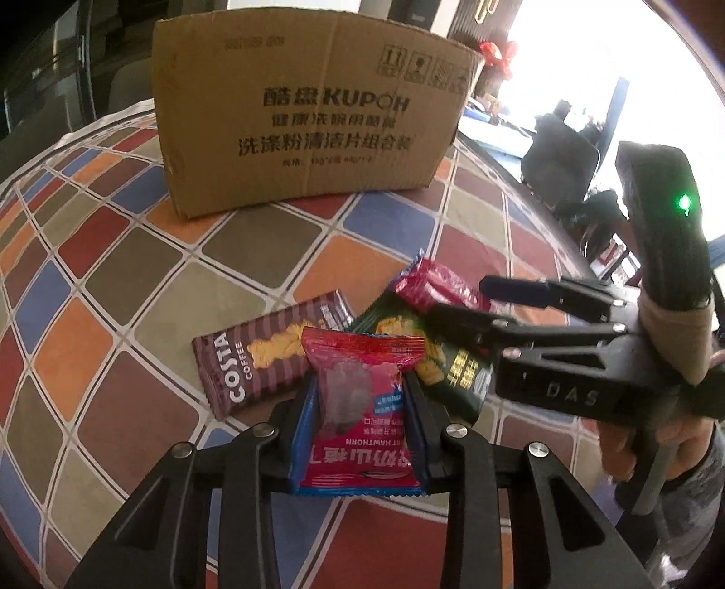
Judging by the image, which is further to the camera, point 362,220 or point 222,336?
point 362,220

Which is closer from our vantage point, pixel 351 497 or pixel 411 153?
pixel 351 497

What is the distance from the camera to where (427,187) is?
254 millimetres

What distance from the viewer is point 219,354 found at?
129 millimetres

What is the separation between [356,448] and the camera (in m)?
0.096

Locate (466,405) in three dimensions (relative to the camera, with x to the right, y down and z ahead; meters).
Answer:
(0.055, 0.050, 0.130)

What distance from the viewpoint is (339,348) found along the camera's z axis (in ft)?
0.389

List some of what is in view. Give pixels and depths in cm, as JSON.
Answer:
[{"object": "dark green biscuit packet", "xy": [453, 367], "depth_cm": 14.1}, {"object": "long pink packet", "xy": [435, 283], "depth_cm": 16.4}, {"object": "brown Costa Coffee packet", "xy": [268, 358], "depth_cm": 13.2}, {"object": "red hawthorn snack packet", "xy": [360, 408], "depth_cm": 10.2}]

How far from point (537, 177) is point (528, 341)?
1455 mm

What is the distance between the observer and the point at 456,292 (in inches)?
6.61

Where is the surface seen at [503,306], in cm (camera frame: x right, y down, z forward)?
(11.3, -0.1, 19.8)

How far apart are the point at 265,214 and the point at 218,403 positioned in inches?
5.55

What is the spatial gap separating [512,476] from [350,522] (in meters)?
0.084

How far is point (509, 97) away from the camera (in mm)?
1977

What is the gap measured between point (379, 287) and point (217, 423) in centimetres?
12.7

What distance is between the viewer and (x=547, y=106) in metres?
2.095

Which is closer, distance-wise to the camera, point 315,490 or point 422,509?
point 315,490

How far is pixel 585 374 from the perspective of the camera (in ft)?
0.224
